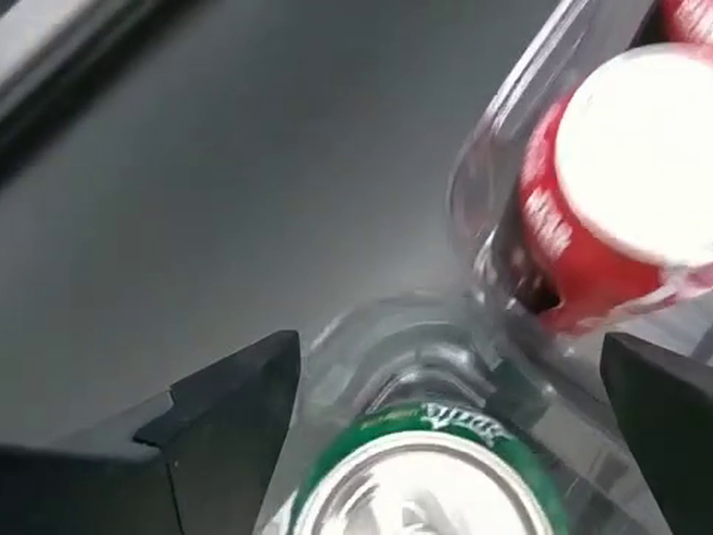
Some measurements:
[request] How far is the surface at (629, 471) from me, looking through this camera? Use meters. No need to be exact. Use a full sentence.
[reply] Seen from the camera, the surface at (629, 471) lies at a depth of 0.20 meters.
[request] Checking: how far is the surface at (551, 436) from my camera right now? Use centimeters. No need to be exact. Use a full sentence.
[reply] The distance from the camera to the surface at (551, 436) is 21 centimeters.
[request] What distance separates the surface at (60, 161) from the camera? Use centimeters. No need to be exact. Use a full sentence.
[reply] Seen from the camera, the surface at (60, 161) lies at a depth of 28 centimeters.
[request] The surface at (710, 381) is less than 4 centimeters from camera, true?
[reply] no
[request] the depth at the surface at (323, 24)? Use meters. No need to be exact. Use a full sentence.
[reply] In camera coordinates, the surface at (323, 24) has a depth of 0.29 meters.
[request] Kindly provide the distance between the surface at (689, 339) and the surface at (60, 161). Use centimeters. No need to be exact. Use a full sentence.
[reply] Taking depth into account, the surface at (689, 339) and the surface at (60, 161) are 34 centimeters apart.
